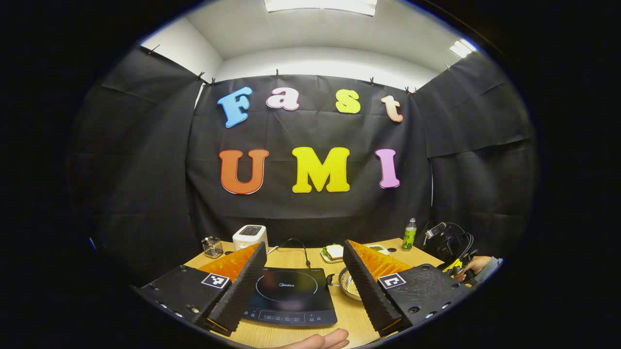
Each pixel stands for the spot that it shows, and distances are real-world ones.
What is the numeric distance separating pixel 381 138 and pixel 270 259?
1.07 metres

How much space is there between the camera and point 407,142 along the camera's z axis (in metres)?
0.98

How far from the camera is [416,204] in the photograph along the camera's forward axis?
3.008ft

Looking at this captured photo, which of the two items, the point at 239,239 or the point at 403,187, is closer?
the point at 239,239

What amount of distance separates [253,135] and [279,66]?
136.1 centimetres

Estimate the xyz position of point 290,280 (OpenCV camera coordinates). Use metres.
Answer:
(-0.063, 0.397, 0.411)

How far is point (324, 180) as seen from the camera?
2.998 ft

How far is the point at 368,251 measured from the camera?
0.385 feet

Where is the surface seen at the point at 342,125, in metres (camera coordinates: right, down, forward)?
(0.217, -0.384, 0.964)

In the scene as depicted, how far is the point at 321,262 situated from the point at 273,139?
811 mm

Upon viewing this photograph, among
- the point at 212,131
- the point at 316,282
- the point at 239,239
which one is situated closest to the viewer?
the point at 316,282

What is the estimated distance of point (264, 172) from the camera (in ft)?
2.89

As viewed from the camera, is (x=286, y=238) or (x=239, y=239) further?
(x=286, y=238)

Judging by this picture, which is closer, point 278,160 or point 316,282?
point 316,282

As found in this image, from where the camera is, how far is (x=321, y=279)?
0.42 meters

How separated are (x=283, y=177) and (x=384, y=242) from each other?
742 millimetres

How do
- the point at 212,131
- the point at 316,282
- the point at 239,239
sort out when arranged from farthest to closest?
the point at 212,131, the point at 239,239, the point at 316,282

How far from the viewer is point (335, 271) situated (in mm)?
527

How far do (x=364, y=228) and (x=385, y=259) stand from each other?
889mm

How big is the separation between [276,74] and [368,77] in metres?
0.86

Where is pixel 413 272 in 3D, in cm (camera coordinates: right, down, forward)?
(6.6, 6.9, 6.3)

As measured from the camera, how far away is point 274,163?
0.89m

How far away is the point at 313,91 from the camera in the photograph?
96.8cm
